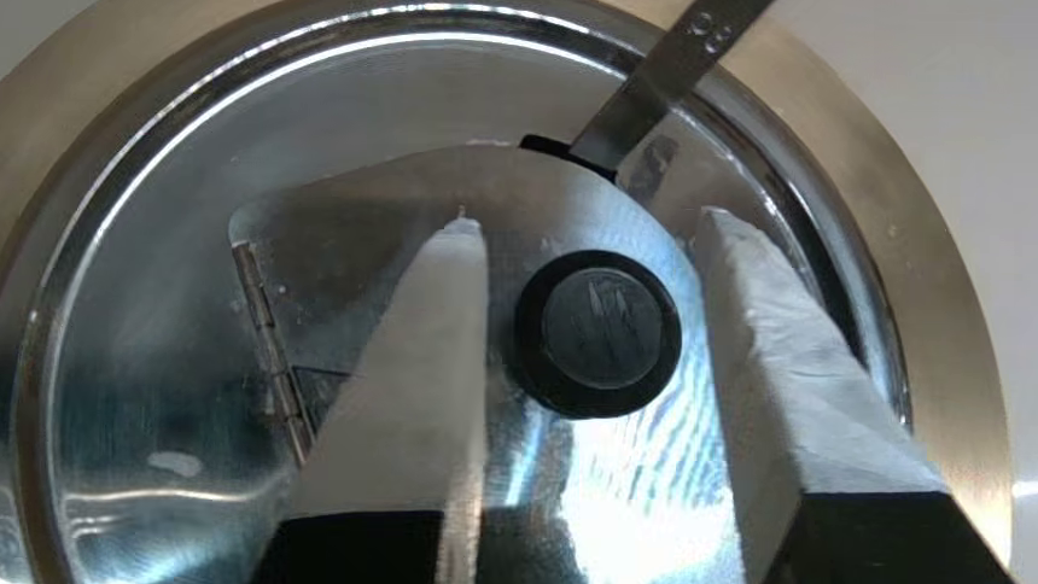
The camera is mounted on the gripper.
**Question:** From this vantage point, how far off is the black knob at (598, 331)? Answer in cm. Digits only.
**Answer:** 19.8

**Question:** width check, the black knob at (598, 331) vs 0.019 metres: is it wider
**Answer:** yes

